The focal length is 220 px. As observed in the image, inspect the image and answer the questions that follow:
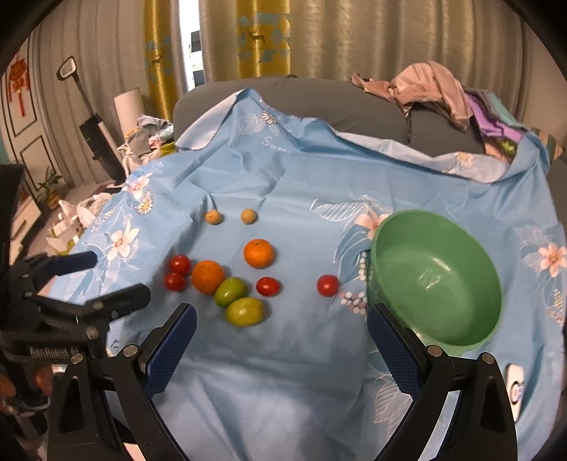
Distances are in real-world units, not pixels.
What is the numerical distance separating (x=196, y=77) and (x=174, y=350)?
1297 mm

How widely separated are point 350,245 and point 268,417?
0.807 ft

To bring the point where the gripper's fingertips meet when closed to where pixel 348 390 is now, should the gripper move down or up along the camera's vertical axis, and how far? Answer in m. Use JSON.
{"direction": "down", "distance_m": 0.104}

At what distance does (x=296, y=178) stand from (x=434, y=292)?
34.8 cm

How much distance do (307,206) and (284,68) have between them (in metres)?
0.878

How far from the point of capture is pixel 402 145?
48.1 centimetres

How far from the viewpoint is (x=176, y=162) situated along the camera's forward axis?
52.9 cm

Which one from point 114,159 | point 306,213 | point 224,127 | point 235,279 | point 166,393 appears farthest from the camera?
point 114,159

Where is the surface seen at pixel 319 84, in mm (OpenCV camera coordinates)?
(111, -475, 520)

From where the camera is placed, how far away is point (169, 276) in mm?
275

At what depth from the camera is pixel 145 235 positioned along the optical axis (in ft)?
1.160

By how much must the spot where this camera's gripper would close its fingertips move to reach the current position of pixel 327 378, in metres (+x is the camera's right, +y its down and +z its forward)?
(0.043, 0.095, 0.051)

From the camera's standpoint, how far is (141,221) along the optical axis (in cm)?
37.5

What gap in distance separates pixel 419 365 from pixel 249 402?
0.188 m

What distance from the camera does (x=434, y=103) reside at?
41.5 centimetres

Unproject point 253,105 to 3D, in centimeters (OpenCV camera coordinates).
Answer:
(-8.5, -39.6, 53.3)

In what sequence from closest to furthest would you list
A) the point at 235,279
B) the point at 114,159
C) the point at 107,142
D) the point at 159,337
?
the point at 159,337
the point at 235,279
the point at 107,142
the point at 114,159

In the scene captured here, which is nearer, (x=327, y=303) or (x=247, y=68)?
(x=327, y=303)

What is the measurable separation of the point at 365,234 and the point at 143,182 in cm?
52.0

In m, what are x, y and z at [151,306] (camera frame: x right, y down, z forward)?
(-0.178, 0.086, 0.250)

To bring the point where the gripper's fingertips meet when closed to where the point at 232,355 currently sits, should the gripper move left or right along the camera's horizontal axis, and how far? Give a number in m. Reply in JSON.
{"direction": "left", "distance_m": 0.057}

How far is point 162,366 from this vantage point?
0.067 meters

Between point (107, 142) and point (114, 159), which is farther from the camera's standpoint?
point (114, 159)

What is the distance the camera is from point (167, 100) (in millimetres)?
895

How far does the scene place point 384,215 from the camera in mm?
362

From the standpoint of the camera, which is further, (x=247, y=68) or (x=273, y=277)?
(x=247, y=68)

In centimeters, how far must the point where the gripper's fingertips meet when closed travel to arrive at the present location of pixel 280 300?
14.9
